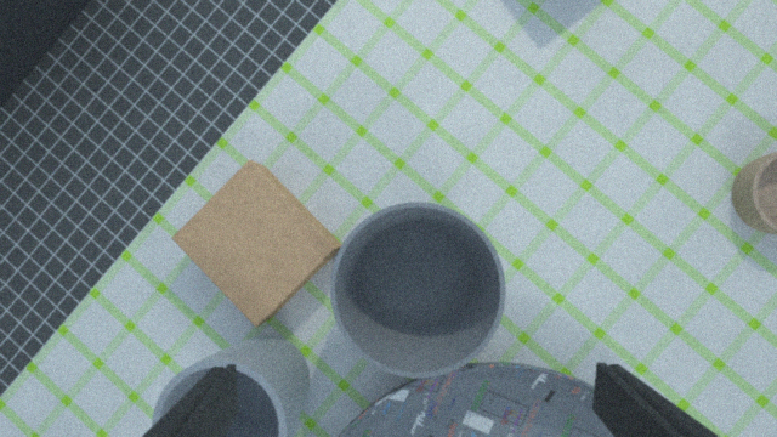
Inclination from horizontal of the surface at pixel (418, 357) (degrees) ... 86
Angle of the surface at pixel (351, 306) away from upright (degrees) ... 5
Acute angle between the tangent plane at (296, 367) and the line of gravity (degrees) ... 5
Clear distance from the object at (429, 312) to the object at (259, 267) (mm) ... 9
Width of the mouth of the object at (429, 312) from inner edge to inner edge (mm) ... 79
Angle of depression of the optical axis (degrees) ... 87
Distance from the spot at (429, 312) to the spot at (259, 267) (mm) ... 106
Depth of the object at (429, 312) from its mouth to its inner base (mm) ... 61
